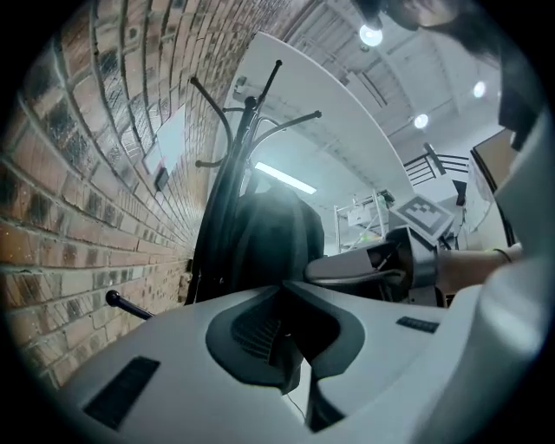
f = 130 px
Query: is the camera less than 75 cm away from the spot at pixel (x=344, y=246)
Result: No.
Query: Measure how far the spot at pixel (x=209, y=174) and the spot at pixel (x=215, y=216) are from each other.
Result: Roughly 199.3 cm.
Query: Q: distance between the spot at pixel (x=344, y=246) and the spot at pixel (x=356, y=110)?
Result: Roughly 168.0 cm.
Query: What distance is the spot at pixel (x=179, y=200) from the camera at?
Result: Roughly 81.7 cm.
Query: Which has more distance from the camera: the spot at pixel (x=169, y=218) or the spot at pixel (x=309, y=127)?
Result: The spot at pixel (x=309, y=127).
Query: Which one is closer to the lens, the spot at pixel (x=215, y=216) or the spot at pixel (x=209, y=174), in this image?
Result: The spot at pixel (x=215, y=216).
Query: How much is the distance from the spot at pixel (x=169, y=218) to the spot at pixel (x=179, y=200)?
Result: Roughly 17.0 cm.
